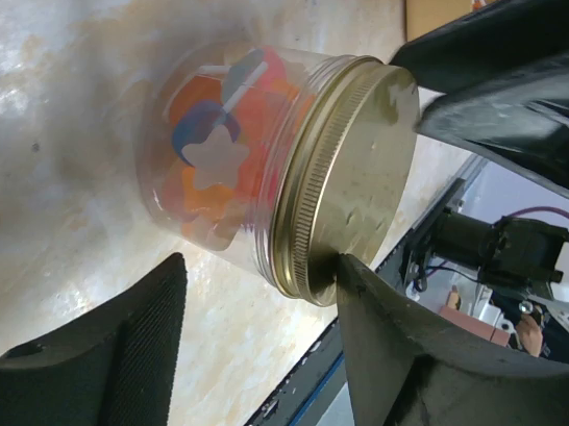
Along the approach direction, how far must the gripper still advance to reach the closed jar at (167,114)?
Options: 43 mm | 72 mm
43 mm
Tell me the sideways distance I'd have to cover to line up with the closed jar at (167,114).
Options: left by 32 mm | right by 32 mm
left by 32 mm
